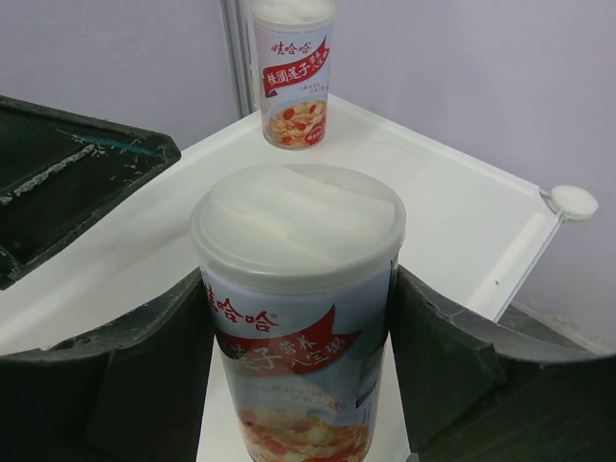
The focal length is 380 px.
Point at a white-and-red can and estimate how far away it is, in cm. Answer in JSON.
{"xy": [294, 29], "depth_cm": 28.2}
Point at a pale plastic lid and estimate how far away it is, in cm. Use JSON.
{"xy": [276, 228], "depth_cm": 10.6}
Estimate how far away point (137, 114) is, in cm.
64.7
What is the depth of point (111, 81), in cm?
58.5
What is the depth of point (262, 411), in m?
0.130
